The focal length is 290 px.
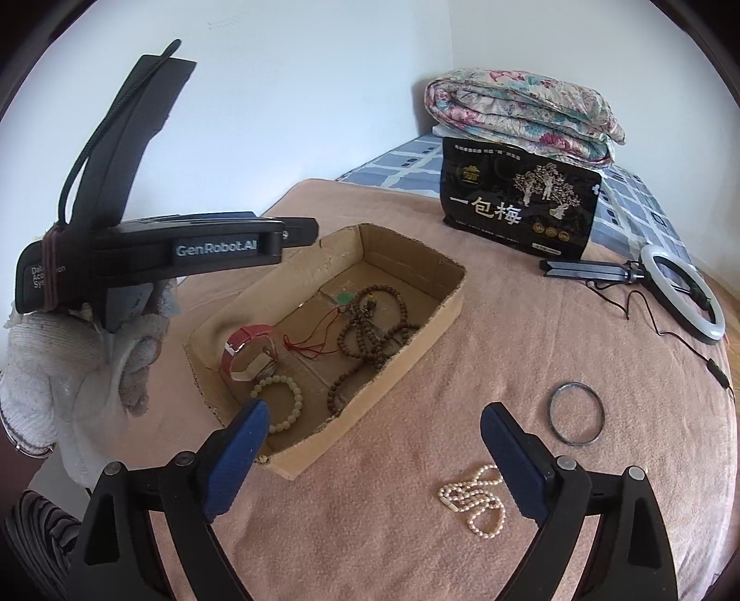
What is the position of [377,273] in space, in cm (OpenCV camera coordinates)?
(0.7, -6.1, 36.5)

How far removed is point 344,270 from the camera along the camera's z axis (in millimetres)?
374

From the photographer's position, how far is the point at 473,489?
0.19m

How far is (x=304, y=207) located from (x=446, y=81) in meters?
0.75

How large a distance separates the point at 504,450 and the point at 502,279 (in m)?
0.31

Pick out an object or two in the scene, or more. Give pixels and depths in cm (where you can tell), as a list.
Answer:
- pink blanket (370, 532): 17.8 cm
- dark metal bangle (576, 413)
- pearl necklace (479, 502)

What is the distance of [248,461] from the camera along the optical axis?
87mm

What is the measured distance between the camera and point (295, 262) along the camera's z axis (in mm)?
320

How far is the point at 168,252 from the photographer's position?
8.0cm

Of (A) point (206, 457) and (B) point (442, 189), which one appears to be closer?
(A) point (206, 457)

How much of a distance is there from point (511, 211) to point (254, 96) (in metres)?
0.51

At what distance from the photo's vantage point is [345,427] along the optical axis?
221mm

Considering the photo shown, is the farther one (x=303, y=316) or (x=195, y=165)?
(x=195, y=165)

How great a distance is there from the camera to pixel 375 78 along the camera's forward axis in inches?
24.38

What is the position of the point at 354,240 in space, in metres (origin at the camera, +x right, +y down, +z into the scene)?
(-0.023, -0.105, 0.359)

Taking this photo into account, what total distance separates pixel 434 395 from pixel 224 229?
0.728 ft

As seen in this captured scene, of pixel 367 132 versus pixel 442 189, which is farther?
pixel 367 132

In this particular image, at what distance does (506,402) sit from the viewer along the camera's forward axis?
0.24 m
